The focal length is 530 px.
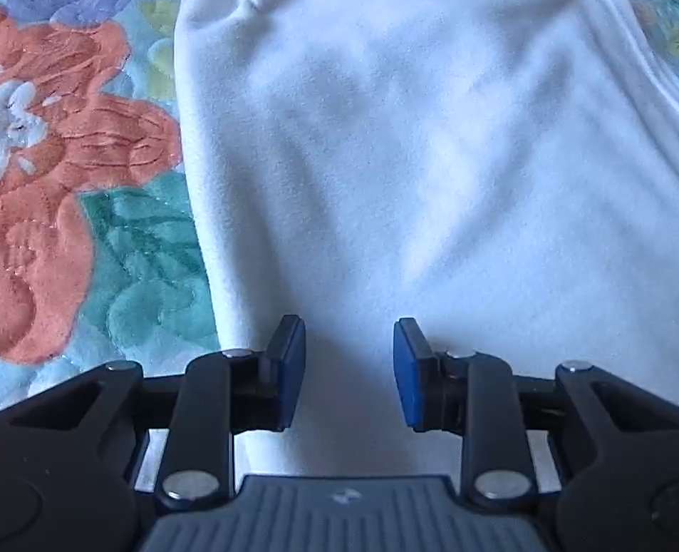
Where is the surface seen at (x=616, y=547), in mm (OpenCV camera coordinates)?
(31, 32, 49)

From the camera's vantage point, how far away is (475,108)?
8.34 inches

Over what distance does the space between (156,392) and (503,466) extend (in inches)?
2.40

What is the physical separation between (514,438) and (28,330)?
14.1cm

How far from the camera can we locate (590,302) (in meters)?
0.182

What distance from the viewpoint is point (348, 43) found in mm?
220

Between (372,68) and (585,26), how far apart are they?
0.158 metres

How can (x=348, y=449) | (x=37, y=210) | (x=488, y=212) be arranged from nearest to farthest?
(x=348, y=449) < (x=37, y=210) < (x=488, y=212)

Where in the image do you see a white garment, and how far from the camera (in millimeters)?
(443, 136), 204 millimeters

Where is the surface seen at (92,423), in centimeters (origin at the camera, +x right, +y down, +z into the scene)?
(-3.7, 2.3, 7.3)

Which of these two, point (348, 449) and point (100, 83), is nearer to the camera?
point (348, 449)

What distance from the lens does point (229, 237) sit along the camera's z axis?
0.532ft

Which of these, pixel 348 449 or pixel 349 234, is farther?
pixel 349 234

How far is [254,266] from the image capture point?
16.0 cm

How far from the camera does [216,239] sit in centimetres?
16.1

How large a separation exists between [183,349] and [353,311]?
5.3 cm

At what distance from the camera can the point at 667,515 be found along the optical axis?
2.04 inches

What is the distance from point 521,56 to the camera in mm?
229
